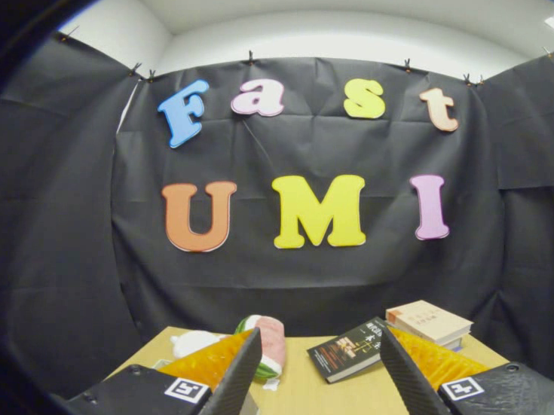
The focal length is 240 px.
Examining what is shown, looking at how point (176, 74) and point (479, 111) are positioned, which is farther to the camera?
point (176, 74)

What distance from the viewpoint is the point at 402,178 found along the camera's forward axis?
34.72 inches

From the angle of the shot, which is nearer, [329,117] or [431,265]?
[431,265]

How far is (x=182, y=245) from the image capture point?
0.957 meters

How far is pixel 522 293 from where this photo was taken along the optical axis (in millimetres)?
560

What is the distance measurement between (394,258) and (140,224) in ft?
3.578

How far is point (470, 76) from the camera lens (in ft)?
2.972

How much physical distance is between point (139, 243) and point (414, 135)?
132.6 cm

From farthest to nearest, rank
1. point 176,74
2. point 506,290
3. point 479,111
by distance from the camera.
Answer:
point 176,74 → point 479,111 → point 506,290

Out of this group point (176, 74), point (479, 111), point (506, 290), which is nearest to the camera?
point (506, 290)

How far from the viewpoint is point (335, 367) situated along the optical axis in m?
0.480

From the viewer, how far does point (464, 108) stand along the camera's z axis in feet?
2.894

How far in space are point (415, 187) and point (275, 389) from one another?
0.958 meters

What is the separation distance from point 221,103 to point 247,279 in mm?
888

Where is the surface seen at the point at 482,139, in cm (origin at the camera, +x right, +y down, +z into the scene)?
(99.4, -43.2, 85.1)

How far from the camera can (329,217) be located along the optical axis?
2.940ft

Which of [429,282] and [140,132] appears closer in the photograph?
[429,282]

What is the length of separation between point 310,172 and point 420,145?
508 millimetres

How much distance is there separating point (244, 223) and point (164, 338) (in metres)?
0.644

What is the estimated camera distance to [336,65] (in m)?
0.984

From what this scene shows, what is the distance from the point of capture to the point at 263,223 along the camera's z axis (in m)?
0.932

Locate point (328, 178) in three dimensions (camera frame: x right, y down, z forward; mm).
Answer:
(193, -127, 912)

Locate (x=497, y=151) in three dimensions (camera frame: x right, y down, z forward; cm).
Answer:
(106.6, -36.7, 80.8)
